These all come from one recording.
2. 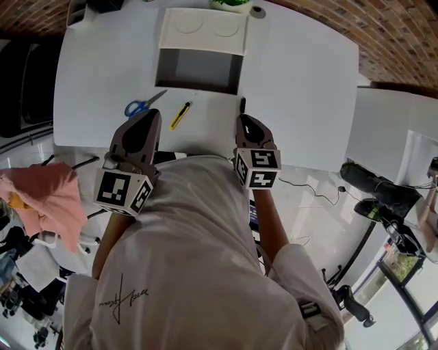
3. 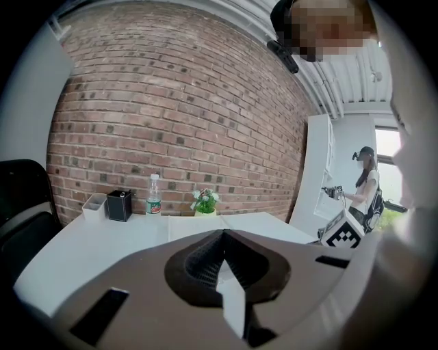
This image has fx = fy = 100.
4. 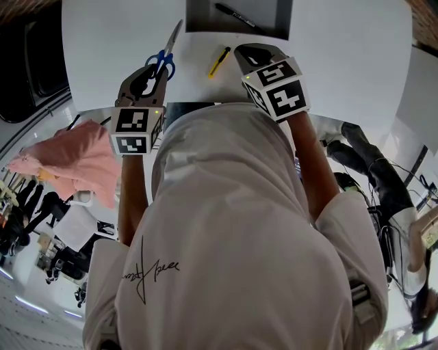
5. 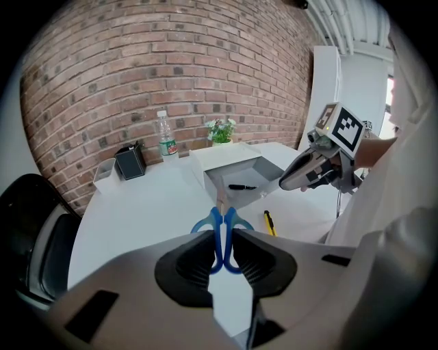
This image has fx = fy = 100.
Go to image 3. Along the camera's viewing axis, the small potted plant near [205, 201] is 474 mm out.
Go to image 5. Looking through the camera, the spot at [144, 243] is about 168 mm away.
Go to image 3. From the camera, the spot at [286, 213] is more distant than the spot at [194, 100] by 616 mm.
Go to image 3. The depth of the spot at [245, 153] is 676 mm.
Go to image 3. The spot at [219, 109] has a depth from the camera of 545 mm.
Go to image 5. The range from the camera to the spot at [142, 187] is 312 mm.
